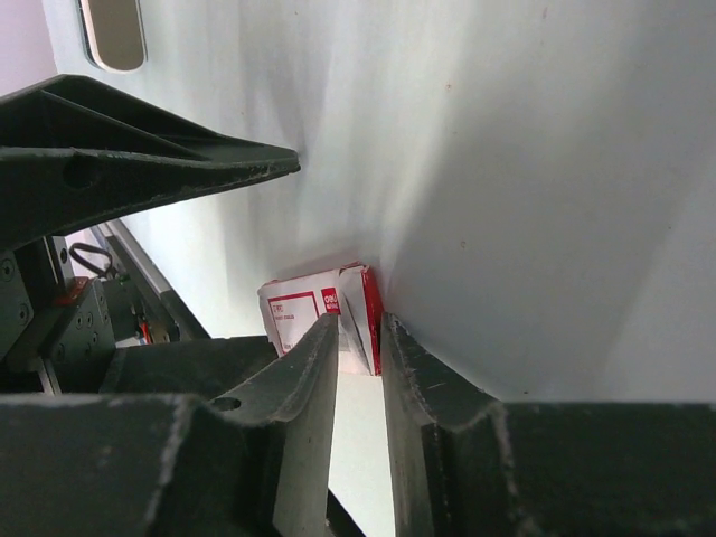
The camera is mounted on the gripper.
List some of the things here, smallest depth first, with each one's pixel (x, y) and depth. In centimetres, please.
1. small red white box: [289, 308], 18.3 cm
2. smartphone: [114, 41], 25.8 cm

